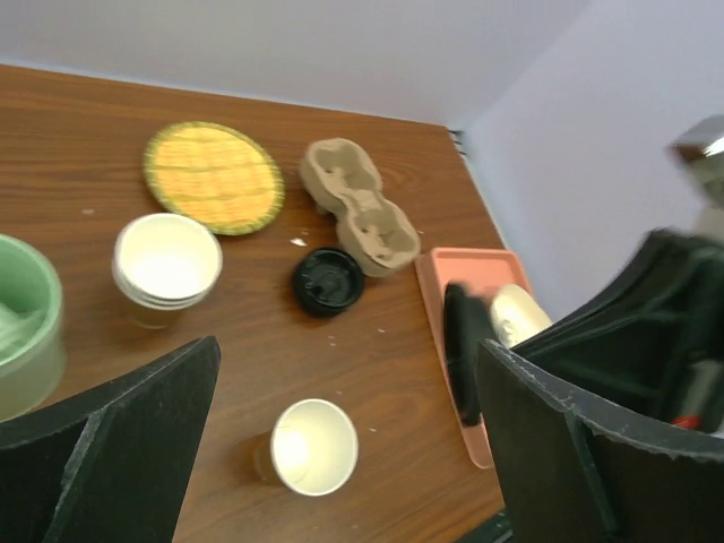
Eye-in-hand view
### How far is the black lid at (328, 279) displaced sideways from the gripper fingers in cm?
4.4 centimetres to the left

### Operator question: is the cup at (166, 255) to the gripper's left in this view? Return a boolean.
True

### Tell me the distance from the viewpoint to the black lid at (328, 279). (Unit: cm)
58.7 centimetres

### Suppose you drive the end effector forward by 37 centimetres. Would you still come up short of the cup at (166, 255)? Return a boolean.
False

